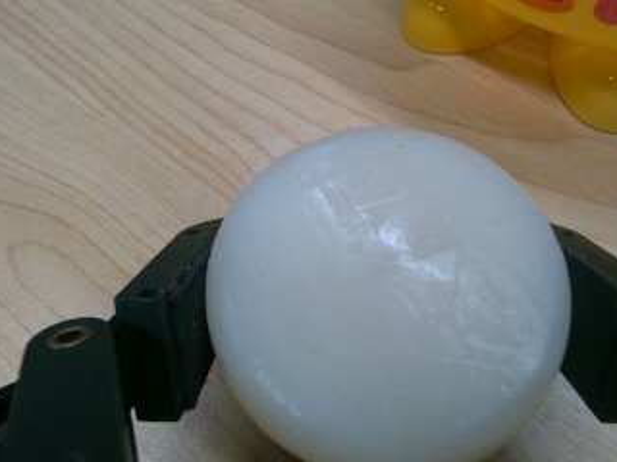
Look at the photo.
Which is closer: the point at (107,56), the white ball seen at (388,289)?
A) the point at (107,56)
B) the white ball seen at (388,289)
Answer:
B) the white ball seen at (388,289)
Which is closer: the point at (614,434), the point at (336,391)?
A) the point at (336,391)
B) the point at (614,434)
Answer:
A) the point at (336,391)
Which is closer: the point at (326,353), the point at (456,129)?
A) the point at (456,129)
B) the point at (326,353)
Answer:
B) the point at (326,353)
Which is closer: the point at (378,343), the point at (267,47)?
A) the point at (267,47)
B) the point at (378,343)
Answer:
B) the point at (378,343)
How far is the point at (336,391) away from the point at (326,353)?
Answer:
0.6 cm
